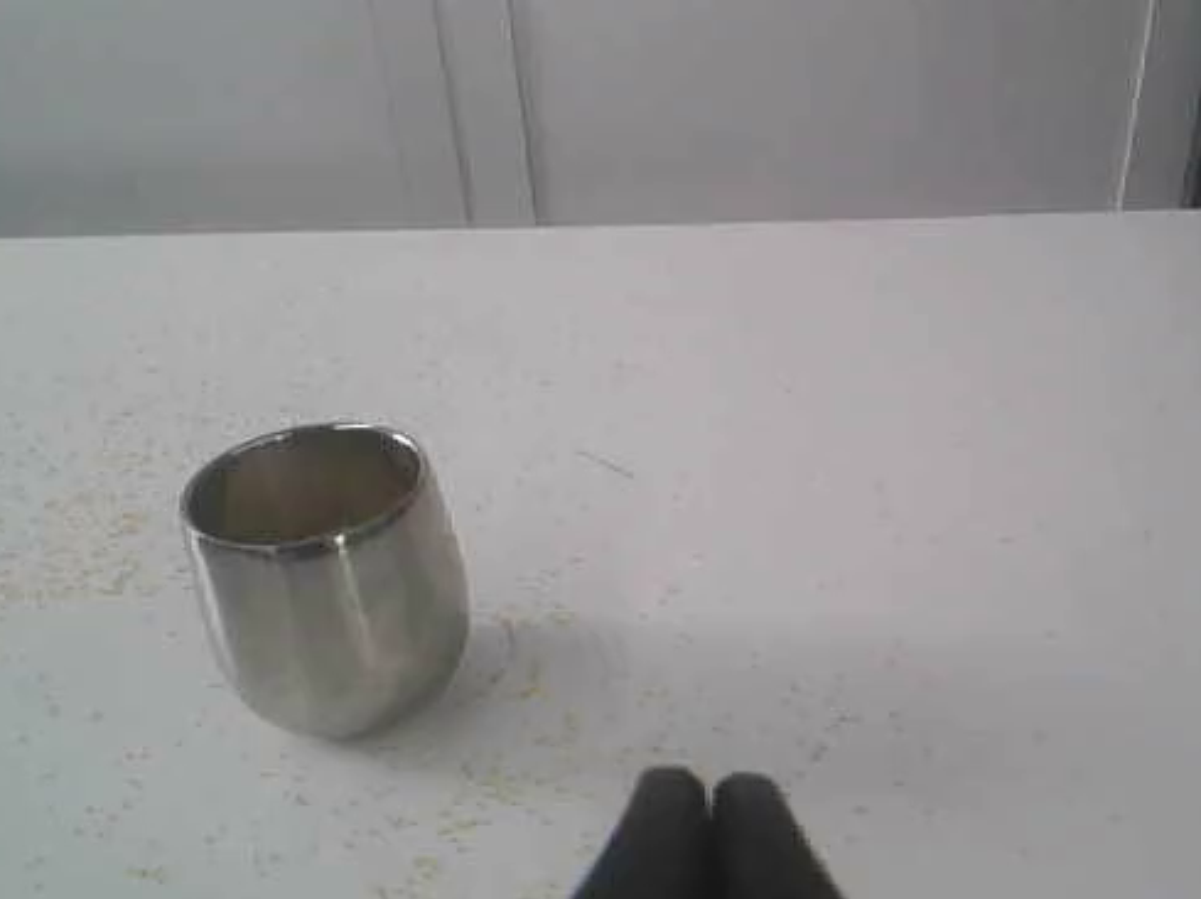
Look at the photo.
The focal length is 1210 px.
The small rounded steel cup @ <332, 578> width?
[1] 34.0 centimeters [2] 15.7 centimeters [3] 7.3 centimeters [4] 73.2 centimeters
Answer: 3
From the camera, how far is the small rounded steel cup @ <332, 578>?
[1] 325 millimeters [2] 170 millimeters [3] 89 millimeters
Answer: 1
